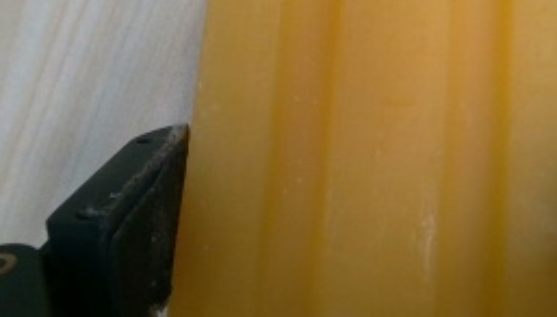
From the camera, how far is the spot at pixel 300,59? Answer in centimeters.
about 7.8 cm
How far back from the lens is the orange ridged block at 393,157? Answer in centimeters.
about 7.4 cm
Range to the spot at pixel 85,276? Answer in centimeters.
about 6.9 cm
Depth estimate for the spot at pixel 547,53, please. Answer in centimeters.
about 7.3 cm
